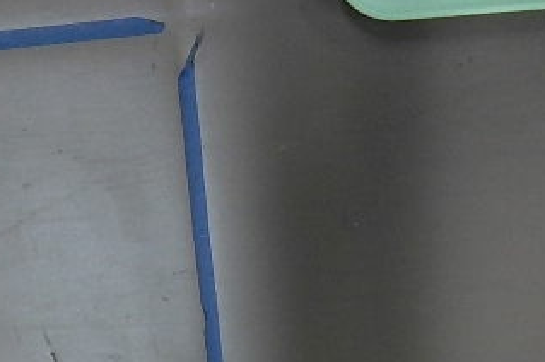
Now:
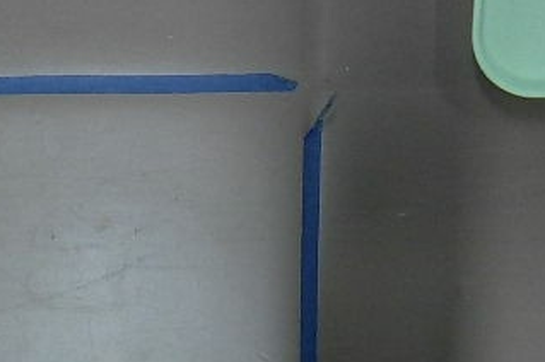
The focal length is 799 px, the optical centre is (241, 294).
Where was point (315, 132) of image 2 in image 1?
[187, 71]
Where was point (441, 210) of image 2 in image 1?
[321, 140]
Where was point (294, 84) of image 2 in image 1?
[161, 25]
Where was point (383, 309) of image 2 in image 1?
[274, 242]
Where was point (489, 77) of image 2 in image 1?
[352, 5]
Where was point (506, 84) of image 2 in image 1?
[370, 10]
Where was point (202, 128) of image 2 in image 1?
[76, 79]
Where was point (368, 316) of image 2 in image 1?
[260, 250]
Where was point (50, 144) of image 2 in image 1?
out of view
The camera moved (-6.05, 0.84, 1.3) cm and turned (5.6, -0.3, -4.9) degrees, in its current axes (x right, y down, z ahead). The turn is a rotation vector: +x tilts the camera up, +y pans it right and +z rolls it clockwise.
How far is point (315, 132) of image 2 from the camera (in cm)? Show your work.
In image 1: (187, 71)
Lens distortion: small
Without the rotation = (187, 71) rotated by (-5.6, 0.3, 4.9) degrees = (208, 150)
Parallax in x = 208 - 315 = -107 px
Pixels from centre = 208 - 241 = -33 px
Depth = (focal length · move right - pixels from centre · move ahead) / parallax = (799 · (-6.05) - (-33) · 1.3) / (-107) = (-4833.95 - (-42.9)) / (-107) = -4791.05 / (-107) = 44.8 cm
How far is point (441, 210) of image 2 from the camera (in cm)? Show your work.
In image 1: (321, 140)
Lens distortion: small
Without the rotation = (321, 140) rotated by (-5.6, 0.3, 4.9) degrees = (334, 227)
Parallax in x = 334 - 441 = -107 px
Pixels from centre = 334 - 241 = 93 px
Depth = (focal length · move right - pixels from centre · move ahead) / parallax = (799 · (-6.05) - 93 · 1.3) / (-107) = (-4833.95 - 120.9) / (-107) = -4954.85 / (-107) = 46.3 cm
